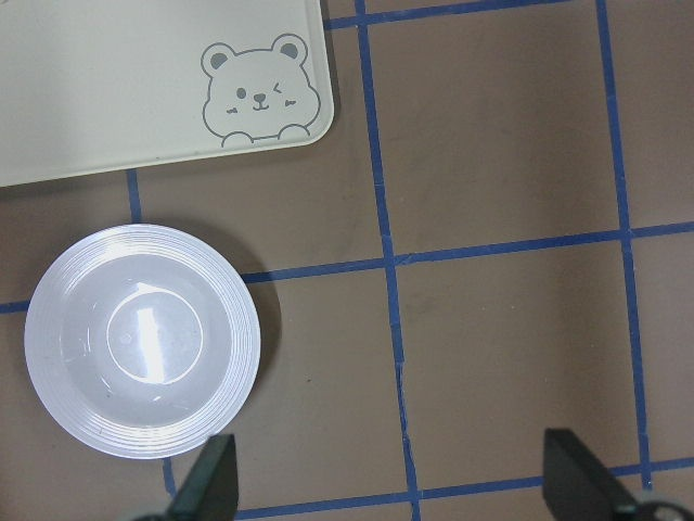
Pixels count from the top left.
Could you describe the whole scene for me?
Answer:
A brown surface is marked with a grid of dark blue lines. A round, pale dish with a ridged rim sits at the left, and part of a cream-coloured board or tray with a cartoon animal drawing is at the top left. Two dark gripper fingers poke in from the bottom edge.
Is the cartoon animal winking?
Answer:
Yes, it is.
In this wrist-cam shot, is the plate at (142, 341) right of the fingers? Write 1 for yes and 0 for no.
Answer:
0
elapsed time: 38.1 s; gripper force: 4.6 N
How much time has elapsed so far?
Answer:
The elapsed time is 38.1 s.
What is the projected distance from the fingertips to the plate at (142, 341) along the approach direction?
Answer:
0.335 m
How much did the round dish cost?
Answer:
Can't tell from the photo.
